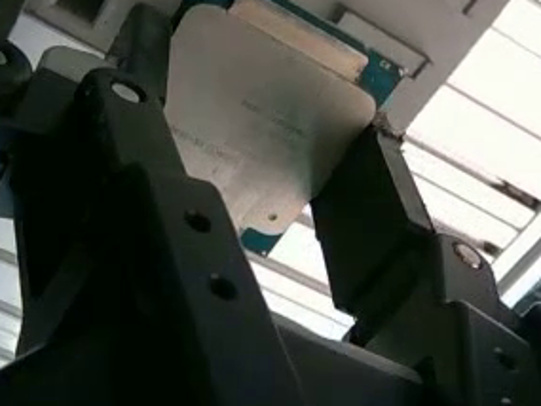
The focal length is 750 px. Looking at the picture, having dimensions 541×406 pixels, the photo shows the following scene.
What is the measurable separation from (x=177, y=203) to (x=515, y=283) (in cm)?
45.6

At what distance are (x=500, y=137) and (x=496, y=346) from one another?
1.211 ft

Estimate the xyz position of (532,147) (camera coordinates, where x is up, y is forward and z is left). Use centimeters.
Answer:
(3.4, 45.3, -15.3)

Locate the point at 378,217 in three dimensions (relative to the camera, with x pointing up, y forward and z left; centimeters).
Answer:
(-0.2, 13.6, -1.9)

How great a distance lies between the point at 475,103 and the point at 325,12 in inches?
4.21

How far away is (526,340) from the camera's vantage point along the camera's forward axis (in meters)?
0.115

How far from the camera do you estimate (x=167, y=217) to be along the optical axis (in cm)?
8.3

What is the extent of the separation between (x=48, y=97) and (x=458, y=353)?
0.066 m

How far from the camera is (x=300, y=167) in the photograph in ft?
0.499

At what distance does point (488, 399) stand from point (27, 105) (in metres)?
0.070

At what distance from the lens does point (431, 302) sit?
110 mm

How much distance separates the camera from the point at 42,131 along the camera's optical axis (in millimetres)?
100

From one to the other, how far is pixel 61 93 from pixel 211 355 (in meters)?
0.058

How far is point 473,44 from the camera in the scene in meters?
0.406

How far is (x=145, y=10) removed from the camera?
0.458 ft

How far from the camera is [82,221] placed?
9.6 cm

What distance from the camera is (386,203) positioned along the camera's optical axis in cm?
13.5

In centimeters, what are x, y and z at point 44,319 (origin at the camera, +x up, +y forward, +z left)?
(-1.5, 9.7, 2.9)
